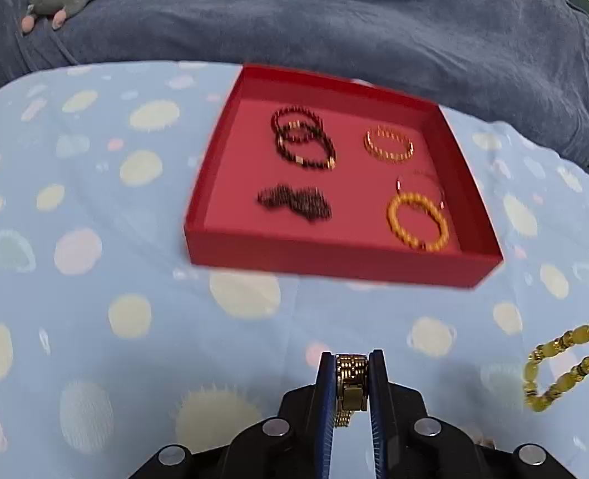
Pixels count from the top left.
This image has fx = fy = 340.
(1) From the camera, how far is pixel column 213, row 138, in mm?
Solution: 271 millimetres
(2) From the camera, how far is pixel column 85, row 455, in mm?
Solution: 158 millimetres
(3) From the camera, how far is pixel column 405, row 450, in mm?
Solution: 66 millimetres
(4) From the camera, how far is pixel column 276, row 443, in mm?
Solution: 70 millimetres
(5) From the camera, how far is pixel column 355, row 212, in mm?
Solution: 307 millimetres
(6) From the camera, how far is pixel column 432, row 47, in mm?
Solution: 806 millimetres
